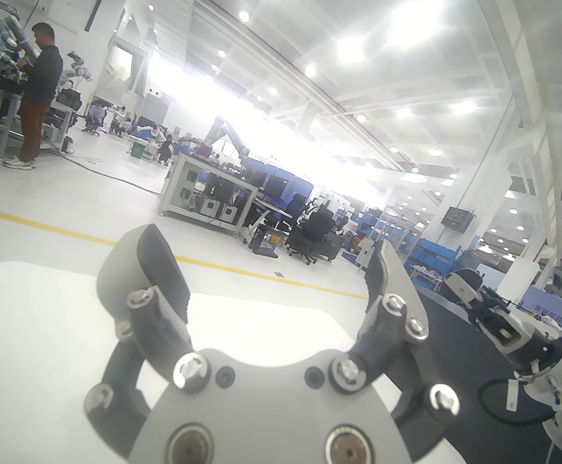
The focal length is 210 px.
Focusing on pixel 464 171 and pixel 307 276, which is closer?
pixel 307 276

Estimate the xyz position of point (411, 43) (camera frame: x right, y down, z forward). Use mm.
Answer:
(2902, -3960, 4065)

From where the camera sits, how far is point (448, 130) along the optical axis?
5961 mm

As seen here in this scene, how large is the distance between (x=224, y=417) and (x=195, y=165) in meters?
3.467

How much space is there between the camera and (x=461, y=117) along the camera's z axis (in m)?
5.232

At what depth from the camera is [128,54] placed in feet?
19.902

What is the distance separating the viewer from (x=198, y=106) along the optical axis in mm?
7445

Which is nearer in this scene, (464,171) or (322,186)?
(464,171)

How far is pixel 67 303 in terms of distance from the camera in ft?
1.250

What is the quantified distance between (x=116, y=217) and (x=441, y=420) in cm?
303.7

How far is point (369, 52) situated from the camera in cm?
480.6

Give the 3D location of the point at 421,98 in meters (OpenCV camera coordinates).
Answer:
(3.951, -3.560, 5.330)

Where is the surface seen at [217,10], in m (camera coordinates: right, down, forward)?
(-1.562, -6.121, 5.388)

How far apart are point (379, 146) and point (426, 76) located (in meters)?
3.018

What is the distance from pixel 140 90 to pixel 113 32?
1653mm

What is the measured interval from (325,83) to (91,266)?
7770 millimetres

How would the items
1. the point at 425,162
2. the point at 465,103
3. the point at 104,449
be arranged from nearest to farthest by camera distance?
1. the point at 104,449
2. the point at 465,103
3. the point at 425,162

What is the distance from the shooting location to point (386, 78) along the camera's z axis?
539.3 centimetres

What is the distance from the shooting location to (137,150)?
21.459ft

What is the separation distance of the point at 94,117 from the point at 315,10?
274.75 inches

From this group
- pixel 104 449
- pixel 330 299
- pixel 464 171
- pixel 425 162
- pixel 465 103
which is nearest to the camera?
pixel 104 449

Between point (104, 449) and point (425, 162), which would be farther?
point (425, 162)

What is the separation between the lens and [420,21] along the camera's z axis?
342.1cm
